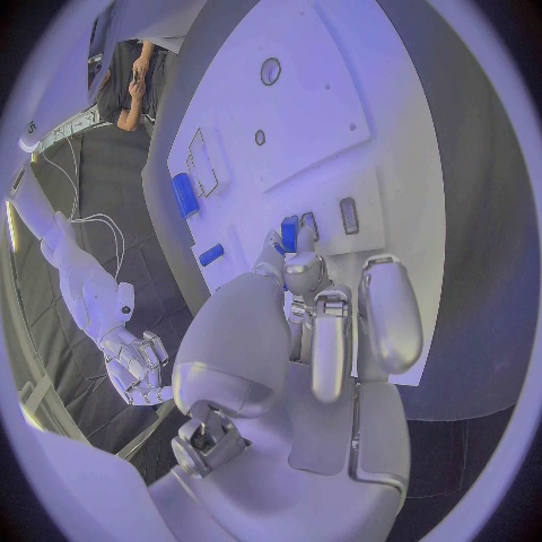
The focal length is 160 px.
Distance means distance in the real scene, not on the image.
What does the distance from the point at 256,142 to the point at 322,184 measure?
2.94 inches

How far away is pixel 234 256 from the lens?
0.22 metres

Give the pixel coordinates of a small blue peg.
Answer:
(289,234)

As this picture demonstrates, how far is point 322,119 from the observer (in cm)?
9.1

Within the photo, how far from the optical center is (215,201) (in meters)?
0.21

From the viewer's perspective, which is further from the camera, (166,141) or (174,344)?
(174,344)

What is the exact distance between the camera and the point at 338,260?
0.14m

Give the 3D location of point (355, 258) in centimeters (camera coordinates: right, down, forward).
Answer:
(7.4, -1.1, 12.7)

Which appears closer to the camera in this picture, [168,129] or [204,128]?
[204,128]

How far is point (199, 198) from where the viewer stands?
0.23 meters

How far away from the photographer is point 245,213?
18.6 cm

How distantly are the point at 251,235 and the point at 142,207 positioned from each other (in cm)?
108.0

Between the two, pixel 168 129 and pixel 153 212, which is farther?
pixel 153 212

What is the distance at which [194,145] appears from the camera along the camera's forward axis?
16.5 centimetres

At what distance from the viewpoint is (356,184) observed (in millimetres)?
98

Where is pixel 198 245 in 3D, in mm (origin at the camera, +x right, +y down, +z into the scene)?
(-158, -47, 296)

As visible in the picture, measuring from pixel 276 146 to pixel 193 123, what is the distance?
16.5 centimetres

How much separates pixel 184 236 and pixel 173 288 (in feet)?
2.79
